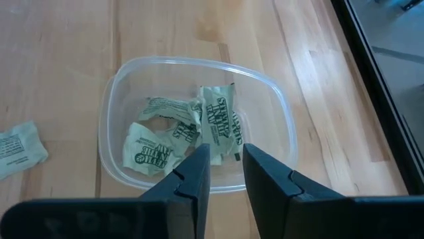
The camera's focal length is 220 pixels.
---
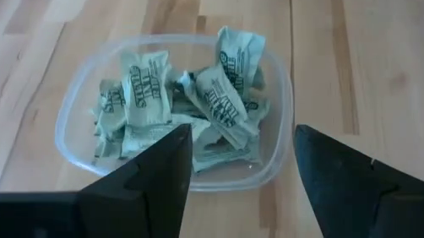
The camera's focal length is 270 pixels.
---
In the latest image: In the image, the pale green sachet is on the left.
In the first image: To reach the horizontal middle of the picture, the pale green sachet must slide right.
